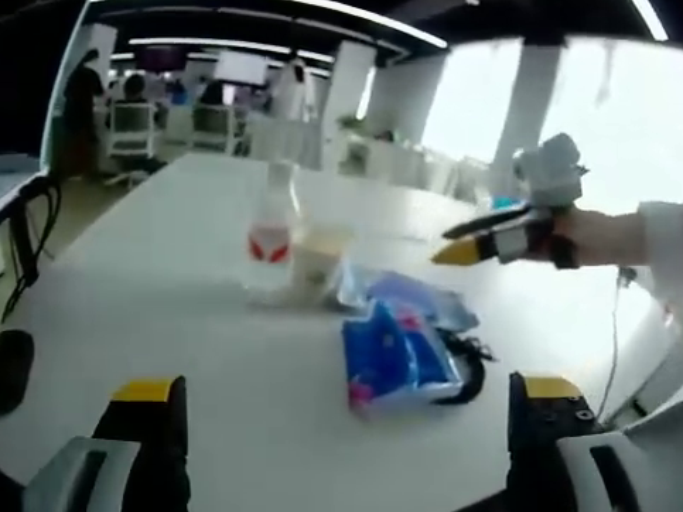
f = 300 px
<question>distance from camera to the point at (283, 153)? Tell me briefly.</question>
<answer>In this image, the depth of the point at (283, 153) is roughly 1.659 m.</answer>
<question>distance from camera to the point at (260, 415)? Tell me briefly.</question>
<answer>In this image, the depth of the point at (260, 415) is roughly 0.228 m.</answer>
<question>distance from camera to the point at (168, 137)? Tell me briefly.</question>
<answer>In this image, the depth of the point at (168, 137) is roughly 3.656 m.</answer>
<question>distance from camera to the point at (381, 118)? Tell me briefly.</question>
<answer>In this image, the depth of the point at (381, 118) is roughly 5.487 m.</answer>
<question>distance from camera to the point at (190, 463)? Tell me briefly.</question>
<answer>In this image, the depth of the point at (190, 463) is roughly 0.166 m.</answer>
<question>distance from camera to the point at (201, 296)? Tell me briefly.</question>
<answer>In this image, the depth of the point at (201, 296) is roughly 0.346 m.</answer>
